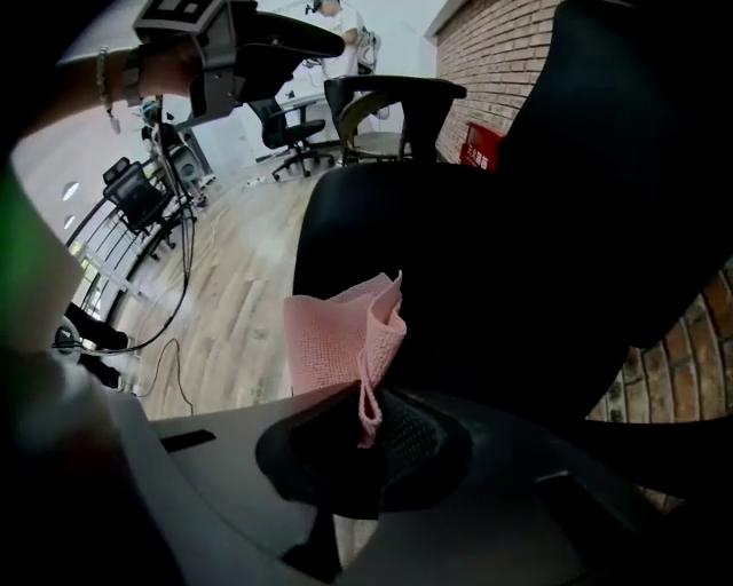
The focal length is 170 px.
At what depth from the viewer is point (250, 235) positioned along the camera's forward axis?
103.3 centimetres

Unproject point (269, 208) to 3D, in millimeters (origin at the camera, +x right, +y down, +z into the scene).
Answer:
(-799, -682, 1194)

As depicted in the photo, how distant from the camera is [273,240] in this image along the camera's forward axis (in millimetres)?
960

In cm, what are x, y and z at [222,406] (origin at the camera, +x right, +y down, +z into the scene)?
(-58.6, 45.2, 49.2)

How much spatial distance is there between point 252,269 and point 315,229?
0.829 meters

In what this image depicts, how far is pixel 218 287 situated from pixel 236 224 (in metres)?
0.650

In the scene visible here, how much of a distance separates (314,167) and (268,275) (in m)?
1.474

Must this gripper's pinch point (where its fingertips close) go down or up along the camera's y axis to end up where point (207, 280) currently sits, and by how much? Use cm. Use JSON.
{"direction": "up", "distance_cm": 13.4}

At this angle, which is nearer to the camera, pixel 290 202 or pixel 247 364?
pixel 247 364

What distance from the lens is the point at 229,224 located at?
1.167 meters

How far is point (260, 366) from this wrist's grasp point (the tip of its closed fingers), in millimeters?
669

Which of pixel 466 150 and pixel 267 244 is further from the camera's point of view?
pixel 267 244

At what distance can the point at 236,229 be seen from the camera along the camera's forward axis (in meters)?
1.104

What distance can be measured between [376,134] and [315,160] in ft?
4.363

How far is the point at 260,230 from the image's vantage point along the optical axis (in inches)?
41.00

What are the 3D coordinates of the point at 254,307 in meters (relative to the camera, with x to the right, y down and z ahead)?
(-0.535, 0.063, 0.721)

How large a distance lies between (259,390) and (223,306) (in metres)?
0.500

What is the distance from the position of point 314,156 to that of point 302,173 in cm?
29.4

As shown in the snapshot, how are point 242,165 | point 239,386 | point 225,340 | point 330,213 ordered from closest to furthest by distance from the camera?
point 330,213
point 239,386
point 225,340
point 242,165

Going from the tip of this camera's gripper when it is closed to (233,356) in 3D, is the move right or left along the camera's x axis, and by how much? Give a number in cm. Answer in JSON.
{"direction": "left", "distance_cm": 57.4}

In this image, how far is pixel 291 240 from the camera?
94.0cm

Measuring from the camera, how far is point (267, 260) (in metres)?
0.875

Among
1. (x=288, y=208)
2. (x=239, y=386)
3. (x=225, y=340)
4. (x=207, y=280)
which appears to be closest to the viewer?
(x=239, y=386)

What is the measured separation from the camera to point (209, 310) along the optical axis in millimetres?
733

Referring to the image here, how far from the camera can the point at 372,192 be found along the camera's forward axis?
0.868 feet

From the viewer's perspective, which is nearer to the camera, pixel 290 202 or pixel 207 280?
pixel 207 280

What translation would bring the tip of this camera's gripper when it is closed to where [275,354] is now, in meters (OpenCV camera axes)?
(-0.357, 0.181, 0.496)
